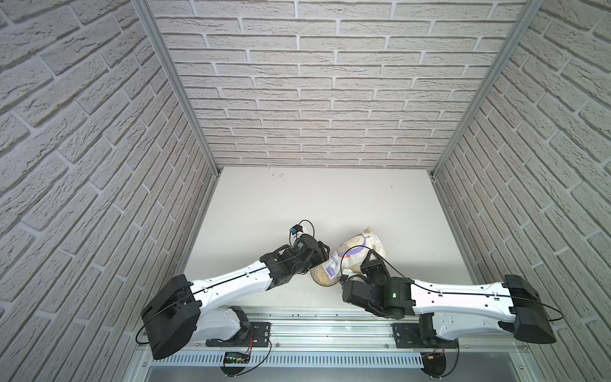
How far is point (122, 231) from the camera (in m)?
0.657
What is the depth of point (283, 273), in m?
0.580
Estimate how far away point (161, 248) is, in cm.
83.2
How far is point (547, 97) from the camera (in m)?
0.663
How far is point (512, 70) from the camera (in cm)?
79.1
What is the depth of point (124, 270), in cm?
66.6
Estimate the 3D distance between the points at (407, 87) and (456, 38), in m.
0.205
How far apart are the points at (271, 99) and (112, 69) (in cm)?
49.8
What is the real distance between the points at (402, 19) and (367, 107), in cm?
31.0
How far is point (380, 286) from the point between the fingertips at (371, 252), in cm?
18.4
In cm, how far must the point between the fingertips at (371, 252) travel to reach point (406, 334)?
28.5
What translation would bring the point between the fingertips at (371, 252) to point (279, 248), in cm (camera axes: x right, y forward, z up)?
-28.6, -10.7, 4.1
